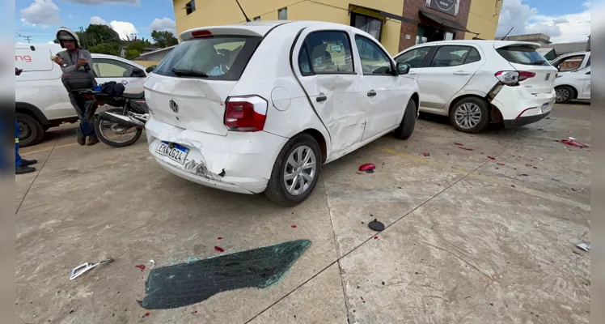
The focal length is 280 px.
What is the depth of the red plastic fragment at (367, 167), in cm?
386.4
